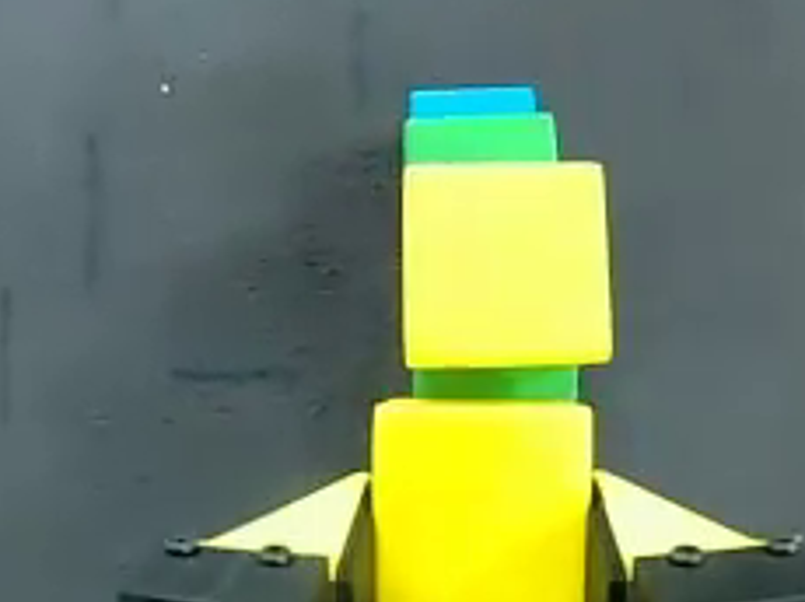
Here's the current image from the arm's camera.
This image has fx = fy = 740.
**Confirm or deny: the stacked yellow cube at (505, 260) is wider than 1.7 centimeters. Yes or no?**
Yes

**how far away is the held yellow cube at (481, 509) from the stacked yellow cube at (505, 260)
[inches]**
About 1.5 inches

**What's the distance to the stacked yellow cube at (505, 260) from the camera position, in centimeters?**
About 10.8 centimeters

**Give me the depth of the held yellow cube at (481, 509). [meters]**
About 0.102 meters

